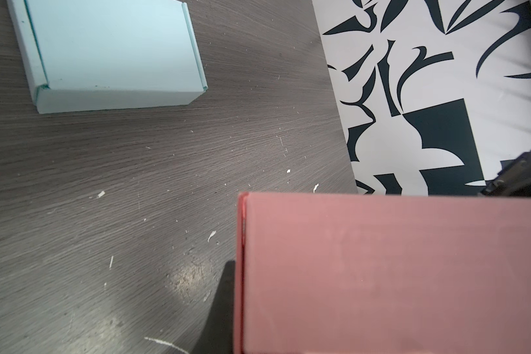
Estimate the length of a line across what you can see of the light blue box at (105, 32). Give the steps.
Actual span ~ 15.6 cm
Opposite edges: (17, 38), (192, 28)
Span in the image = sqrt((192 - 17)**2 + (38 - 28)**2) = 175 px
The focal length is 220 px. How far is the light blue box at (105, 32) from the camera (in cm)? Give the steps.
Distance = focal length * actual span / span in the image = 220 * 15.6 / 175 = 19.6 cm
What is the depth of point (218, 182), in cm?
30.0
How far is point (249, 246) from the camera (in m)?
0.064
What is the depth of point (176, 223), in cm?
24.6
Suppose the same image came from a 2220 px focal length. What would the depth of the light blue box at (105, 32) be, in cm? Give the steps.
Distance = focal length * actual span / span in the image = 2220 * 15.6 / 175 = 197.9 cm
